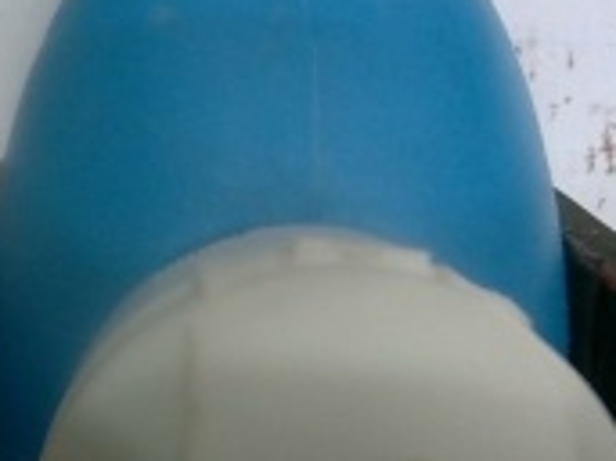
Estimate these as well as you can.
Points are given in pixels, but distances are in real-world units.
The vector from the spot at (192, 207) to the spot at (30, 48) has a length of 0.424 meters.
A straight line from the spot at (556, 16) to the spot at (614, 23) would be 0.034 meters long.
A string stretched from the spot at (286, 455) to the spot at (253, 203) would measure 0.024 meters.
The camera is separated from the spot at (253, 203) by 0.068 meters.
The distance from the camera to the spot at (614, 23) comes out to 0.492 meters.
In camera coordinates, the spot at (30, 48) has a depth of 0.446 meters.
The spot at (556, 16) has a depth from the camera of 0.487 meters.
The distance from the camera to the spot at (192, 207) comes out to 0.068 meters.
